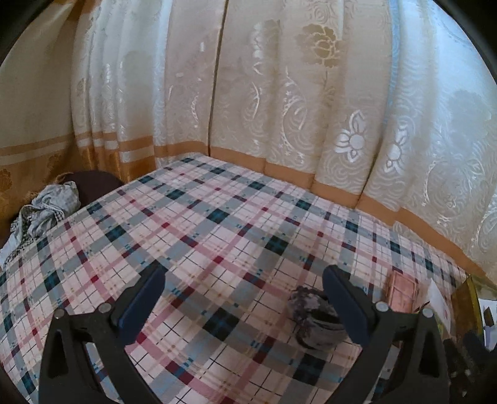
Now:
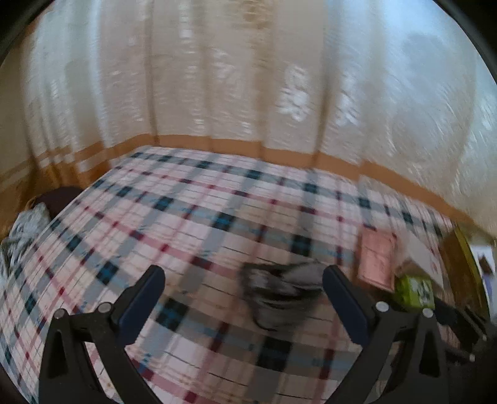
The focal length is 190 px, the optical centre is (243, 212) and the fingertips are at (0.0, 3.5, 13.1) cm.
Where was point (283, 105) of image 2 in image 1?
[340, 145]
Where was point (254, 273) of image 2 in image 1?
[308, 296]
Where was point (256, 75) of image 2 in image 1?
[319, 111]
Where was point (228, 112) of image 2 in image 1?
[288, 140]
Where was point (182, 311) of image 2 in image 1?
[233, 322]
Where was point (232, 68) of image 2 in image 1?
[298, 99]
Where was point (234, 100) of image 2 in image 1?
[295, 130]
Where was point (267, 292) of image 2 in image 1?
[320, 314]
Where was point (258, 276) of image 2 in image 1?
[312, 299]
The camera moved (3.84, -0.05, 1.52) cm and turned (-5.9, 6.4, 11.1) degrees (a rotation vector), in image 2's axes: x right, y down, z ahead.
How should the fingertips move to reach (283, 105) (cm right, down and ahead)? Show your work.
In image 1: (340, 145)
Lens distortion: too large to triangulate
Depth by eye ≈ 23.7 cm
Right of the camera ≈ 5.8 cm
Down from the camera ≈ -15.3 cm
Offset = (right, down, depth) - fingertips = (5.8, -15.3, 23.7) - (0.0, 3.5, 13.1) = (5.8, -18.8, 10.6) cm
Is that point where the fingertips would close? no
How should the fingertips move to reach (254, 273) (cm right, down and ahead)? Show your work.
In image 1: (308, 296)
Lens distortion: too large to triangulate
Depth by eye ≈ 12.4 cm
Right of the camera = (x - centre x) × depth / focal length = (254 - 243) × 12.4 / 190 = 0.7 cm
Down from the camera = (y - centre y) × depth / focal length = (273 - 212) × 12.4 / 190 = 4.0 cm
Offset = (right, down, depth) - fingertips = (0.7, 4.0, 12.4) - (0.0, 3.5, 13.1) = (0.7, 0.5, -0.7) cm
Is that point where the fingertips would close? yes
